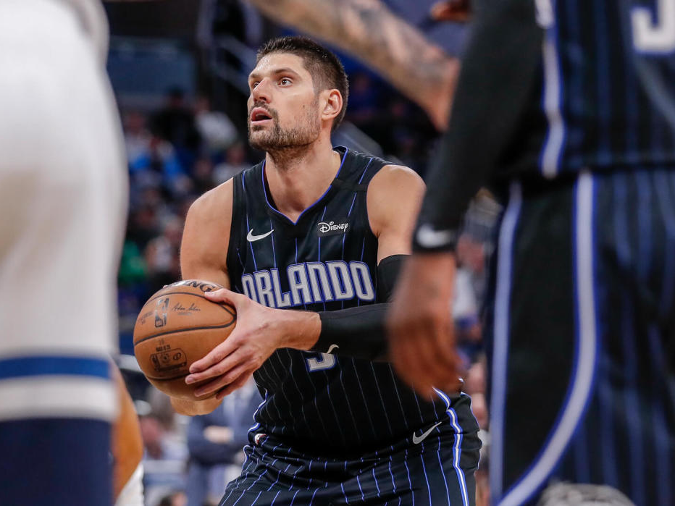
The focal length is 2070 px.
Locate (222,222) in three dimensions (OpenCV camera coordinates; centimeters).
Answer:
(-45, -12, 821)

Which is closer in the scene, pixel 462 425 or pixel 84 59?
pixel 84 59

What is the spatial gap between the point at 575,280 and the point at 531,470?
0.39 meters

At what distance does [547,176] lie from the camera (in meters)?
4.26

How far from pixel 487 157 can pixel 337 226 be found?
3.70 metres

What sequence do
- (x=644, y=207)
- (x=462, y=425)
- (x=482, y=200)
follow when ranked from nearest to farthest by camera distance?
(x=644, y=207), (x=462, y=425), (x=482, y=200)

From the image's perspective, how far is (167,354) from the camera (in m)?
7.13

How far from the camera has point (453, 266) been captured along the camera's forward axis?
4.32 metres

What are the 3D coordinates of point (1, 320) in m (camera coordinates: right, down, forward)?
(-0.56, 0.11, 3.47)

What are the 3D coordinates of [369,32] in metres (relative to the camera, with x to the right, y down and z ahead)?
(0.20, -1.40, 13.14)

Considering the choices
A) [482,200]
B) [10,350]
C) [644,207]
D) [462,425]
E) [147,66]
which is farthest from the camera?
[147,66]

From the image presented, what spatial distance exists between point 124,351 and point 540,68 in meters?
19.7

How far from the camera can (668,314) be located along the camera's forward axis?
4064 millimetres

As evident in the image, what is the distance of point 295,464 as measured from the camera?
7752 millimetres

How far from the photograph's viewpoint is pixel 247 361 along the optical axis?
6.83m

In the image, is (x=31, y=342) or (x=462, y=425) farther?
(x=462, y=425)

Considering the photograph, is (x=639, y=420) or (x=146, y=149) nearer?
(x=639, y=420)

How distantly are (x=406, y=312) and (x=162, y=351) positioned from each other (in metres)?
3.02

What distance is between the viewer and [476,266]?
97.2 feet

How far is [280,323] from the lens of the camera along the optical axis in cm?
690

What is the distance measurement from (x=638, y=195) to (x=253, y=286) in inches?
153

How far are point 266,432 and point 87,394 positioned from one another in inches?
180

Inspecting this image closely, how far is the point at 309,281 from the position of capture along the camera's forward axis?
7.75m
